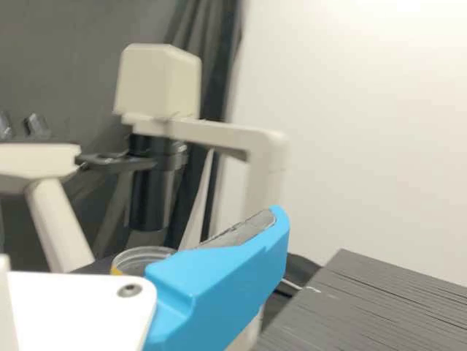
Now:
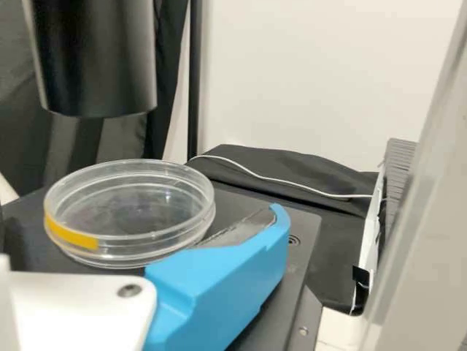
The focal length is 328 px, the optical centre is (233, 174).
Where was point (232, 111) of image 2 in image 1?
[238, 215]
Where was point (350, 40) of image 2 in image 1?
[326, 171]
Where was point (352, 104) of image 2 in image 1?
[329, 218]
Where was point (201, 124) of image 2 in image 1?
[213, 223]
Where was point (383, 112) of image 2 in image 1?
[354, 227]
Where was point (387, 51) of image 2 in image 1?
[354, 182]
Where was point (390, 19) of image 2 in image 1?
[355, 159]
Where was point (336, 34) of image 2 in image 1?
[316, 166]
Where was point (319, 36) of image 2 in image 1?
[304, 166]
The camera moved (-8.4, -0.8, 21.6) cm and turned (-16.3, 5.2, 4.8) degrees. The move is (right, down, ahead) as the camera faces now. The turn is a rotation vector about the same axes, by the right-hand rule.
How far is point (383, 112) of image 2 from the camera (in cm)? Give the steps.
Match in image 1: (354, 227)
Lens distortion: small
Corrected for the turn = (354, 227) rotated by (16.3, -5.2, -4.8) degrees = (321, 124)
Parallax in x = 321 - 383 = -62 px
Pixels from centre = 321 - 233 = 88 px
Depth = (focal length * move right - pixels from centre * move ahead) / parallax = (328 * (-8.4) - 88 * 21.6) / (-62) = (-2755.2 - 1900.8) / (-62) = -4656 / (-62) = 75.1 cm
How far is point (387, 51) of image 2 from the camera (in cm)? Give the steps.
Match in image 1: (354, 182)
Lens distortion: small
Corrected for the turn = (354, 182) rotated by (16.3, -5.2, -4.8) degrees = (321, 79)
Parallax in x = 321 - 387 = -66 px
Pixels from centre = 321 - 233 = 88 px
Depth = (focal length * move right - pixels from centre * move ahead) / parallax = (328 * (-8.4) - 88 * 21.6) / (-66) = (-2755.2 - 1900.8) / (-66) = -4656 / (-66) = 70.5 cm
